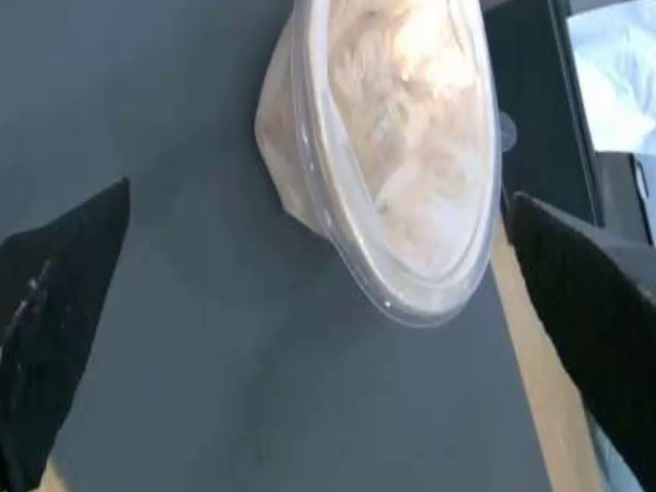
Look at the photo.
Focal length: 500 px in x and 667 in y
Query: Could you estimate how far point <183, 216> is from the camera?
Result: 18.9 centimeters
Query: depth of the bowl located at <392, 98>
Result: 28.5 centimeters
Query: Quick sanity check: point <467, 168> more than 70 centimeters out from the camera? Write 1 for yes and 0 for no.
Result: 0
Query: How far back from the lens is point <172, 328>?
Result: 17.9 centimeters
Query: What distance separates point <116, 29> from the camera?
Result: 17.2 centimeters
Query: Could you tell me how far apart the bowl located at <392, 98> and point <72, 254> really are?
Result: 22.0 centimeters
